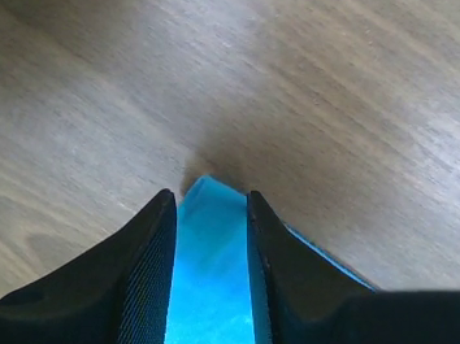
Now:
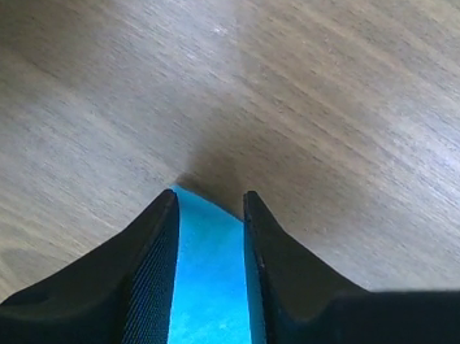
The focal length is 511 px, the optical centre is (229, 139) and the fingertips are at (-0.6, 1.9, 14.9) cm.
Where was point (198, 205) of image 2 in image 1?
[227, 198]
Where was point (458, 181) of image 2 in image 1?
out of view
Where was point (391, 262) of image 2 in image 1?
[424, 262]
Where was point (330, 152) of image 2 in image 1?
[366, 147]
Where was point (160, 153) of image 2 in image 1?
[192, 143]
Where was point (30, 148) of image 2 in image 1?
[60, 134]
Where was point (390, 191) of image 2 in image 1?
[425, 189]
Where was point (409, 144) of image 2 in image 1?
[448, 142]
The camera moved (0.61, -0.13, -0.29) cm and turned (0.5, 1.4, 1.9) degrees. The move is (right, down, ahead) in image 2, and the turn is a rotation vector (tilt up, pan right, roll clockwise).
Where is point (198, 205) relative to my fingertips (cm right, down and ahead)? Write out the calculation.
Match in image 1: (227, 198)
Lens distortion: small
With the camera's turn undone = (227, 198) rotated by (-0.5, -1.4, -1.9) degrees = (217, 203)
Shift in x = 217 - 198 = 19 px
Pixels from centre = 217 - 229 = -12 px
Depth = (focal length * move right - pixels from centre * move ahead) / shift = (511 * 0.61 - (-12) * (-0.29)) / 19 = (311.71 - 3.48) / 19 = 308.23 / 19 = 16.2 cm
Right of the camera = (x - centre x) * depth / focal length = (198 - 229) * 16.2 / 511 = -1.0 cm
Down from the camera = (y - centre y) * depth / focal length = (205 - 139) * 16.2 / 511 = 2.1 cm
From the fingertips = (right, down, depth) - fingertips = (-1.0, 2.1, 16.2) - (-0.6, 1.9, 14.9) = (-0.4, 0.2, 1.3) cm
Between the fingers? maybe
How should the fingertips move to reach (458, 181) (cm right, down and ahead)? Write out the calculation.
Match in image 1: out of view, so can't triangulate
Depth: about 15.2 cm
Right of the camera = (x - centre x) * depth / focal length = (458 - 229) * 15.2 / 511 = 6.8 cm
Down from the camera = (y - centre y) * depth / focal length = (181 - 139) * 15.2 / 511 = 1.2 cm
From the fingertips = (right, down, depth) - fingertips = (6.8, 1.2, 15.2) - (-0.6, 1.9, 14.9) = (7.4, -0.7, 0.3) cm
Between the fingers? no
